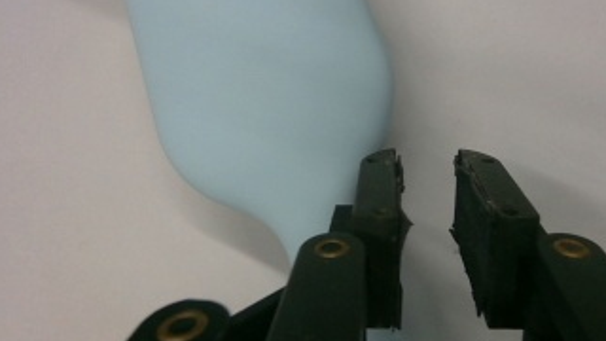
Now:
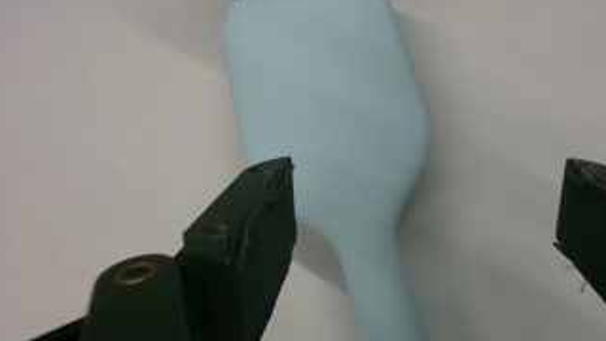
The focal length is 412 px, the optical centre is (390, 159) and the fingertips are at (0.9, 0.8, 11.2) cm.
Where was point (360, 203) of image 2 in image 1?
[305, 174]
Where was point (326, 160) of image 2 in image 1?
[260, 122]
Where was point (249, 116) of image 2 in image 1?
[160, 74]
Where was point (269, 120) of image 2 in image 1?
[187, 77]
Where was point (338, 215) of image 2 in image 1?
[276, 190]
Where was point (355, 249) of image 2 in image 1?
[300, 231]
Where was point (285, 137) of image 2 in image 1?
[207, 97]
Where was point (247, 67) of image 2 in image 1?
[154, 13]
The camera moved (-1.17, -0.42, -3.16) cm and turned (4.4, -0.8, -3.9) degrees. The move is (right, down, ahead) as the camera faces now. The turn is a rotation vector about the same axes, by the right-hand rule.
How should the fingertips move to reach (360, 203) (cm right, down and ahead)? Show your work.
In image 1: (305, 174)
Lens distortion: small
With the camera's turn undone = (305, 174) rotated by (-4.4, 0.8, 3.9) degrees = (309, 200)
Parallax in x = 309 − 360 = -51 px
Pixels from centre = 309 − 390 = -81 px
Depth = (focal length × move right − pixels from centre × move ahead) / parallax = (412 × (-1.17) − (-81) × (-3.16)) / (-51) = (-482.04 − 255.96) / (-51) = -738 / (-51) = 14.5 cm
Right of the camera = (x − centre x) × depth / focal length = (360 − 390) × 14.5 / 412 = -1.1 cm
Down from the camera = (y − centre y) × depth / focal length = (203 − 159) × 14.5 / 412 = 1.5 cm
From the fingertips = (right, down, depth) − fingertips = (-1.1, 1.5, 14.5) − (0.9, 0.8, 11.2) = (-2.0, 0.7, 3.3) cm
Would the fingertips close on that exact spot? no
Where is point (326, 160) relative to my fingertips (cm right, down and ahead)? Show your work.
In image 1: (260, 122)
Lens distortion: small
With the camera's turn undone = (260, 122) rotated by (-4.4, 0.8, 3.9) degrees = (269, 145)
Parallax in x = 269 − 326 = -57 px
Pixels from centre = 269 − 390 = -121 px
Depth = (focal length × move right − pixels from centre × move ahead) / parallax = (412 × (-1.17) − (-121) × (-3.16)) / (-57) = (-482.04 − 382.36) / (-57) = -864.4 / (-57) = 15.2 cm
Right of the camera = (x − centre x) × depth / focal length = (326 − 390) × 15.2 / 412 = -2.4 cm
Down from the camera = (y − centre y) × depth / focal length = (160 − 159) × 15.2 / 412 = 0.0 cm
From the fingertips = (right, down, depth) − fingertips = (-2.4, 0.0, 15.2) − (0.9, 0.8, 11.2) = (-3.3, -0.8, 4.0) cm
Would the fingertips close on that exact spot? no
